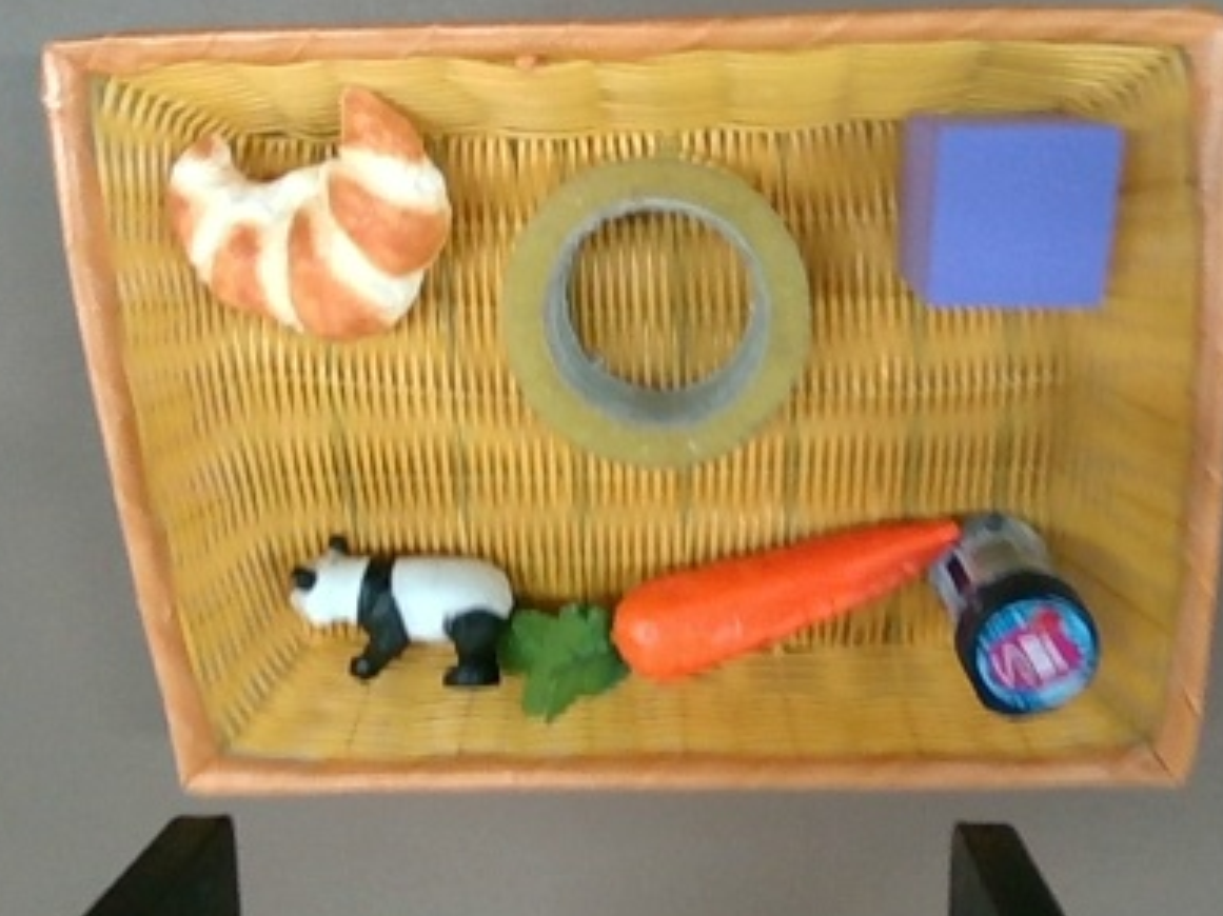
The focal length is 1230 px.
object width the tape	10.9 cm
